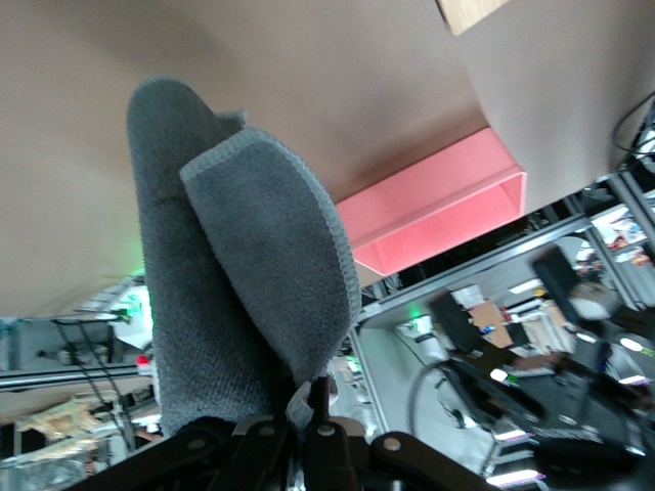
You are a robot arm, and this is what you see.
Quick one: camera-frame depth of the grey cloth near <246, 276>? 15.4 centimeters.
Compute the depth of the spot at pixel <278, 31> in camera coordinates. 38.4 centimeters.
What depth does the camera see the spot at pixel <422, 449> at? 10.7 centimeters.
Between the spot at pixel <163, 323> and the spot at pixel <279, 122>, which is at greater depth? The spot at pixel <279, 122>.
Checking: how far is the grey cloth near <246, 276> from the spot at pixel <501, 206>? 83.4 centimeters.
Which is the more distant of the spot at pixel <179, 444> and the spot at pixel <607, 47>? The spot at pixel <607, 47>.
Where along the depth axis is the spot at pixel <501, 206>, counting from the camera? 87.2 centimeters.
